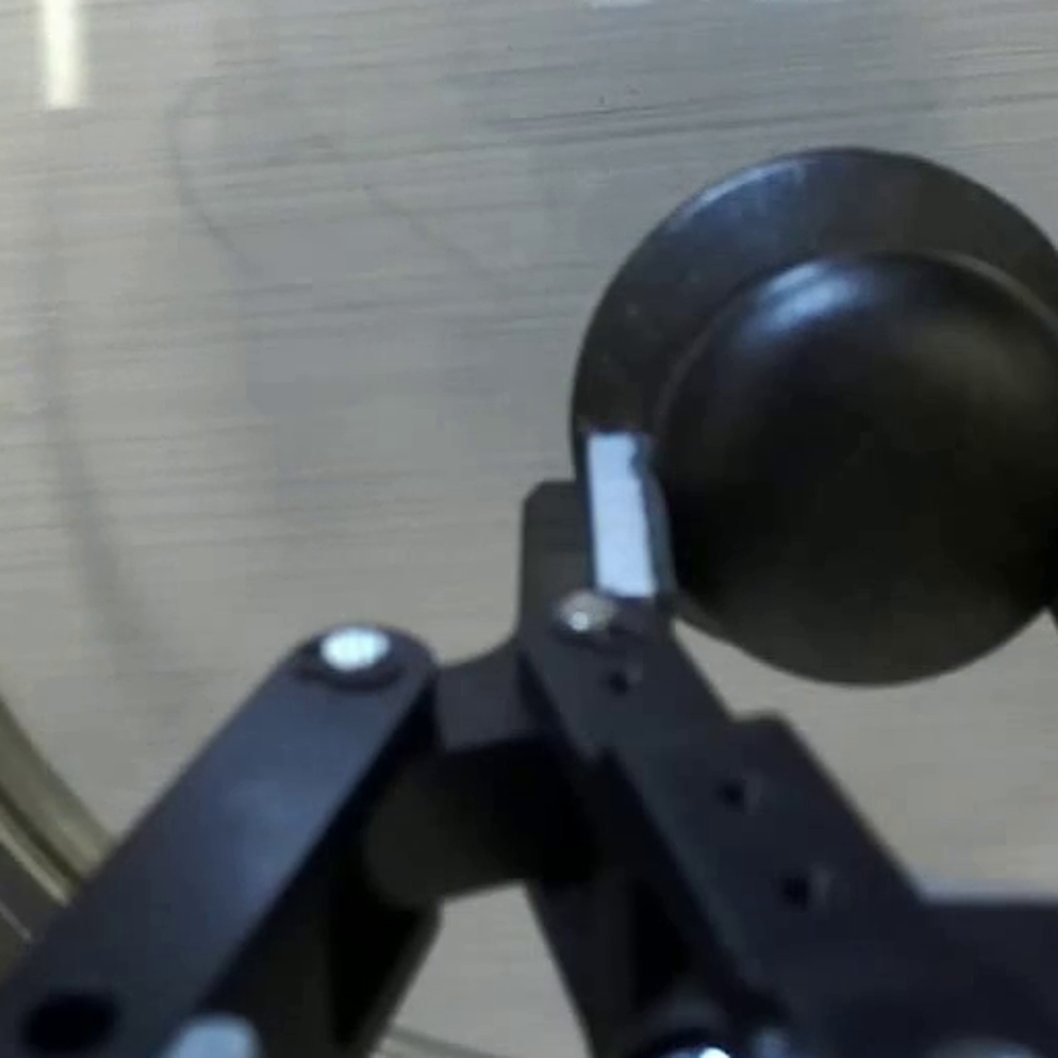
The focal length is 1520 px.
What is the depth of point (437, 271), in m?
0.29
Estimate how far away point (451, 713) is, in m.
0.12
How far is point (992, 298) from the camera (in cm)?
15.3
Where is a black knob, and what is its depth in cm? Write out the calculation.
Location: (885, 449)
Endpoints: (714, 186), (1004, 640)
Span in the image = √((1004 − 714)² + (640 − 186)²) = 539 px
Real span ≈ 5.7 cm
Distance from the camera = focal length × real span / span in the image = 1520 × 5.7 / 539 = 16.1 cm
